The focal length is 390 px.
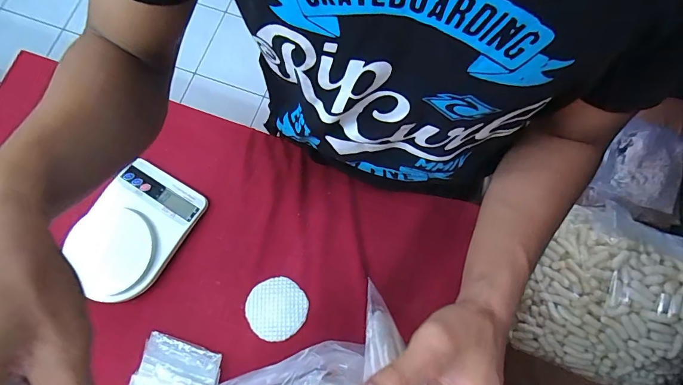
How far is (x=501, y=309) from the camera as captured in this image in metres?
0.256

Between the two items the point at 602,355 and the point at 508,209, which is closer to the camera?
the point at 508,209

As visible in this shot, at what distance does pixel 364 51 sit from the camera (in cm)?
25.0

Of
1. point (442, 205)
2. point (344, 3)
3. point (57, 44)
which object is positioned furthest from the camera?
point (57, 44)

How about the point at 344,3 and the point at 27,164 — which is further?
the point at 344,3

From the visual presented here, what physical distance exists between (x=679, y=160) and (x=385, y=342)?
776 mm

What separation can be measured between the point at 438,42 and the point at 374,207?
327mm

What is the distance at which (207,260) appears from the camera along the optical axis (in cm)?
53.0

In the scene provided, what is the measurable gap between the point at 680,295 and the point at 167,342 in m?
0.668

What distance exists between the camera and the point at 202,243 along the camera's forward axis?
0.538m

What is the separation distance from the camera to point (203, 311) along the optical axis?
0.510 meters

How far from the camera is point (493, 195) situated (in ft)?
1.136

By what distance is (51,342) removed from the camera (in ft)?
0.536

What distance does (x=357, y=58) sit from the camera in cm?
25.7

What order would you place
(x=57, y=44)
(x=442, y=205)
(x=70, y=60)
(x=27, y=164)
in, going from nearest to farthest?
1. (x=27, y=164)
2. (x=70, y=60)
3. (x=442, y=205)
4. (x=57, y=44)

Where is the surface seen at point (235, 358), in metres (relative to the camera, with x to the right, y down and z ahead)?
(-0.136, 0.213, 0.495)

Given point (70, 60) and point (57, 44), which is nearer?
point (70, 60)

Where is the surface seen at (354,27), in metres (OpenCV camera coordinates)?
(0.008, -0.101, 0.237)

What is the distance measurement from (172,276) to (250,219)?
127 millimetres

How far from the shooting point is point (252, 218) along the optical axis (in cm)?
54.3

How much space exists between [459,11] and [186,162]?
0.449 m

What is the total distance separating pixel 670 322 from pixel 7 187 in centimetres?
69.2

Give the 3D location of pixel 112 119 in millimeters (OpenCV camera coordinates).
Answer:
(-165, -53, 277)
